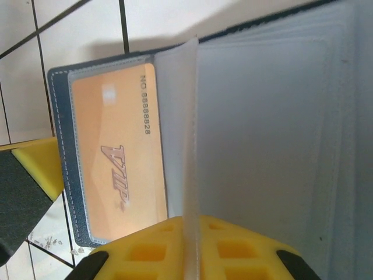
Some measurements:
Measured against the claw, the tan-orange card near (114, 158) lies left.
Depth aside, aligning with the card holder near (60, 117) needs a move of 7.1 cm to the left and 2.9 cm up.
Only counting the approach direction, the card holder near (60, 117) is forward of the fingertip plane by 5.0 cm.
